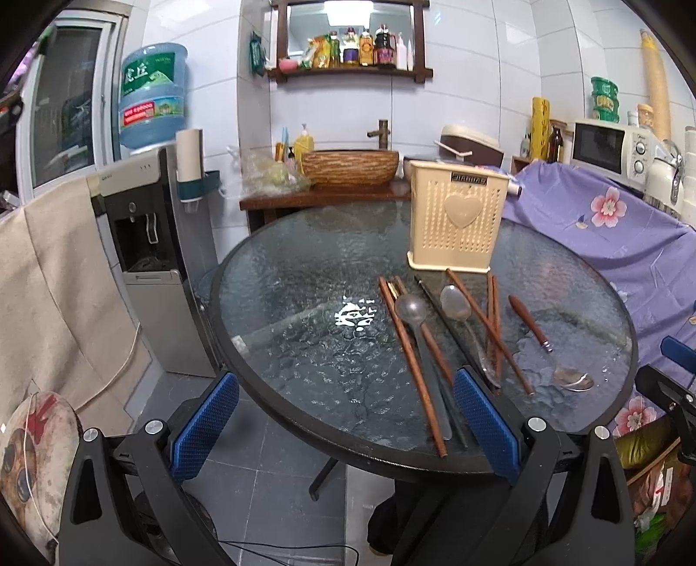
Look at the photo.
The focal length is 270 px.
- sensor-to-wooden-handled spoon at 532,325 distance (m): 0.258
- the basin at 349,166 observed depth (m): 0.832
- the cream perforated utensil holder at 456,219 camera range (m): 0.344
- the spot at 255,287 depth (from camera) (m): 0.359
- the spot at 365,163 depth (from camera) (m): 0.834
